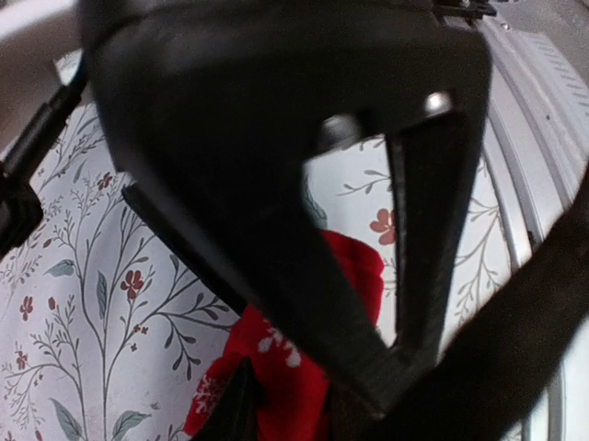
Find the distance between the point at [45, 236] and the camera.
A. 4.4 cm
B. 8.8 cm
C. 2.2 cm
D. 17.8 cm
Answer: D
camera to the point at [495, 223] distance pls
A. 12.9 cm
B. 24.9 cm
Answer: A
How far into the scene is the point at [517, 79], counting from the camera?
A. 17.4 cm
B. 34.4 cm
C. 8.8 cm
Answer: A
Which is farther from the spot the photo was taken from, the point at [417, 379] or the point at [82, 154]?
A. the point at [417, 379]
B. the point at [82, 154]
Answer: B
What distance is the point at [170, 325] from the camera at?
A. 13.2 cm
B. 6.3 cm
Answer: A
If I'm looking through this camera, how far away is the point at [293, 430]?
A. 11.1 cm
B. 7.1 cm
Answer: B
